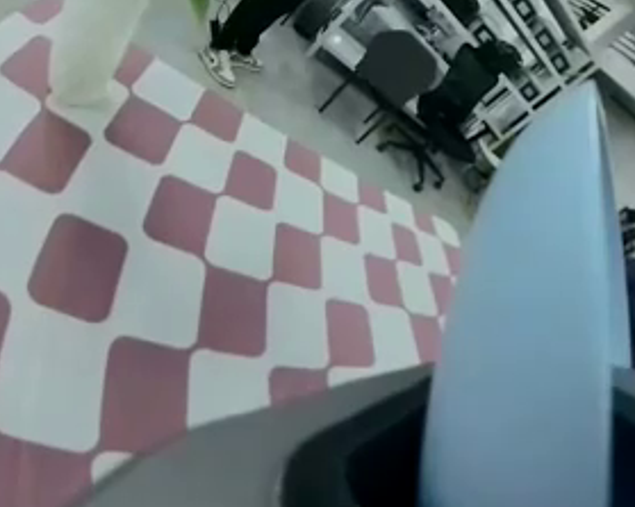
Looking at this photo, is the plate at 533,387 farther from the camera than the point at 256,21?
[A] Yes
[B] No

[B]

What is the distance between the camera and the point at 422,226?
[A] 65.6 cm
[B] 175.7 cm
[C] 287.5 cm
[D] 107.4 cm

[A]

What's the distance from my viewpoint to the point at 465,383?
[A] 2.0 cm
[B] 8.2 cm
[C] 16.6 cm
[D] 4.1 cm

[B]

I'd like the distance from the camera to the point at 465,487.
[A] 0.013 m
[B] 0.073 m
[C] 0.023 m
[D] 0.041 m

[B]

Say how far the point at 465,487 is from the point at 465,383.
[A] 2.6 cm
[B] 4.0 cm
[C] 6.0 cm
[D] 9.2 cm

[A]

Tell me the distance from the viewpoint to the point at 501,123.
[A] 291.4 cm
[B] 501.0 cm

[A]

